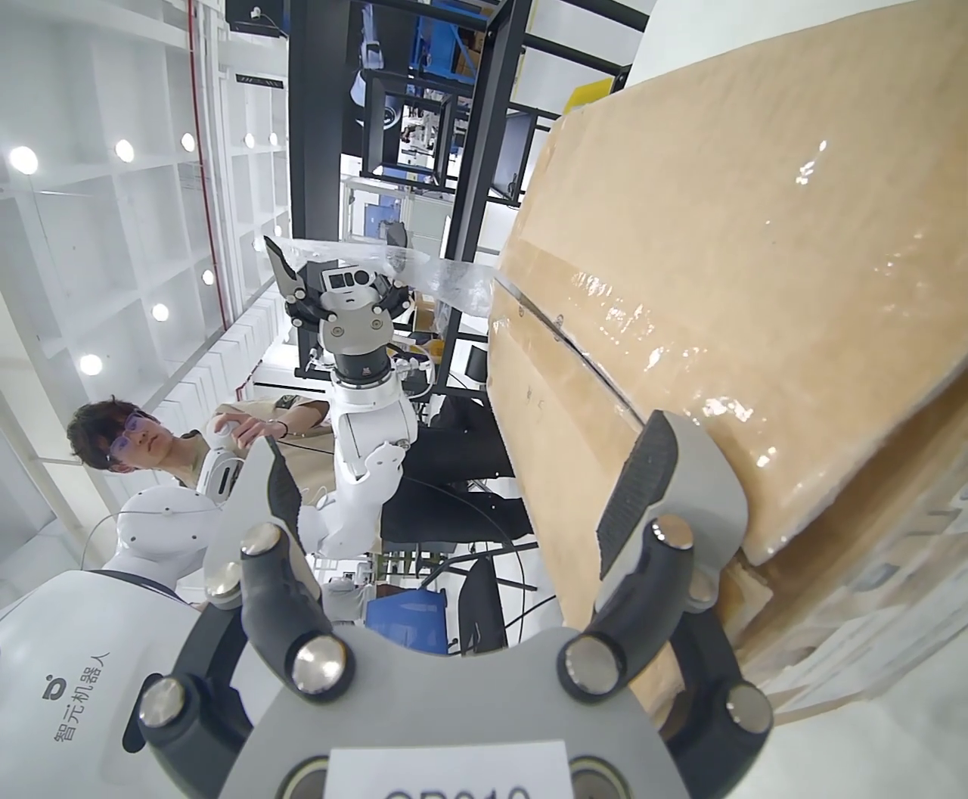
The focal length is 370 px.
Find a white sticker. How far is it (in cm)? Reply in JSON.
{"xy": [502, 769], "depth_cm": 4.6}
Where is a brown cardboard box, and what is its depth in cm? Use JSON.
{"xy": [747, 234], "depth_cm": 8.9}
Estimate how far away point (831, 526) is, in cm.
6.9
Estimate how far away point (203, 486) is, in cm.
89.8
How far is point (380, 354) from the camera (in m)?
0.393
